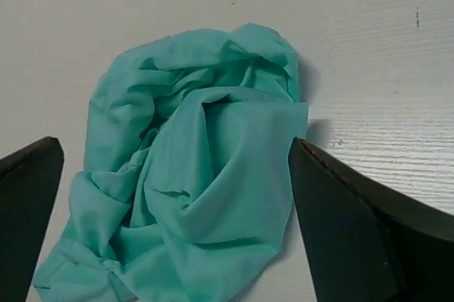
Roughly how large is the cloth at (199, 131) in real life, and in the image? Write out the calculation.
Real span ≈ 24.1 cm
Opposite edges: (145, 301), (231, 32)
Span in pixels = √((231 - 145)² + (301 - 32)²) = 282 px
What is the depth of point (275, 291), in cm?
32.9
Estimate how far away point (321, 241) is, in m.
0.115
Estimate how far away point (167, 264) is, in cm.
36.7
